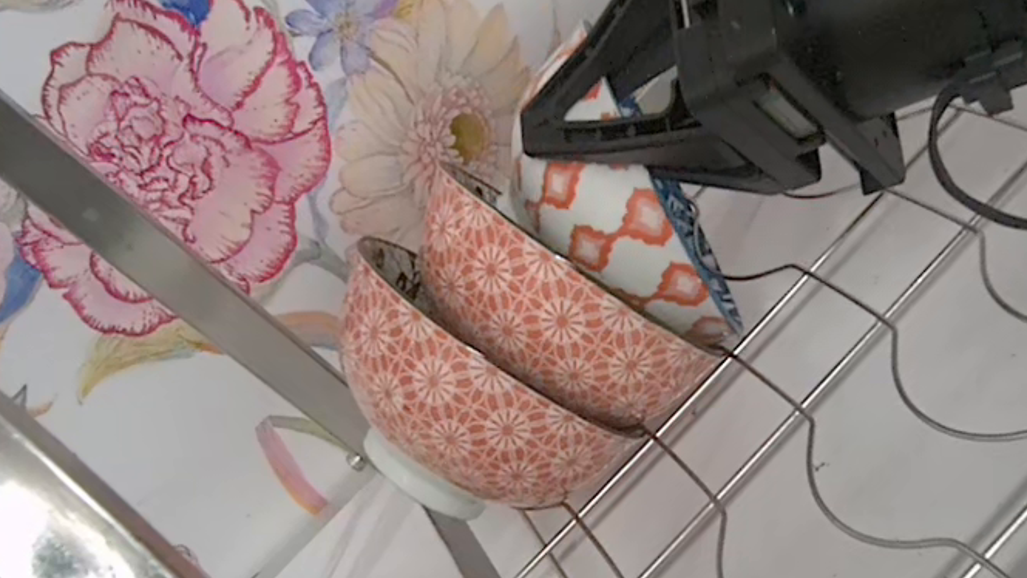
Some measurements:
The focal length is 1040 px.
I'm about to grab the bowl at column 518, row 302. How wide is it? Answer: 1.5 inches
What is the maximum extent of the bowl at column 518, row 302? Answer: 3.7 inches
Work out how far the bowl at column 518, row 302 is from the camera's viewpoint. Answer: 12.3 inches
